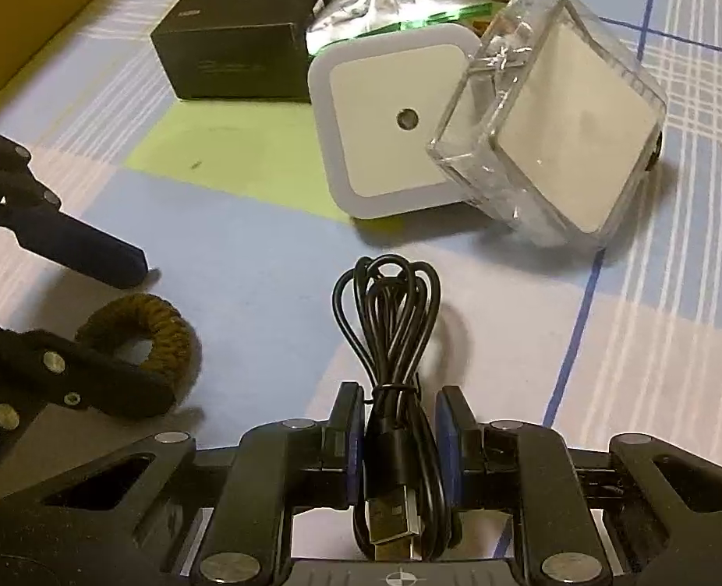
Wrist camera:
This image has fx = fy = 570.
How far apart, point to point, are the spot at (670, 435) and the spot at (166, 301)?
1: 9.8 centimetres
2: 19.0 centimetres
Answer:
2
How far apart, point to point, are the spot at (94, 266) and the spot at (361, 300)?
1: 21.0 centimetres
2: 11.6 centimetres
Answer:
2
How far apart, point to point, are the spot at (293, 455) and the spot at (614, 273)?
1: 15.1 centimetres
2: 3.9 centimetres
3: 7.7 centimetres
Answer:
1
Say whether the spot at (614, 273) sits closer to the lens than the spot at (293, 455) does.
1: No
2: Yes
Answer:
1
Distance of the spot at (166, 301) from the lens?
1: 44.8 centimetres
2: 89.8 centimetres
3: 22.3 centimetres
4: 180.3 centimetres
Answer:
3
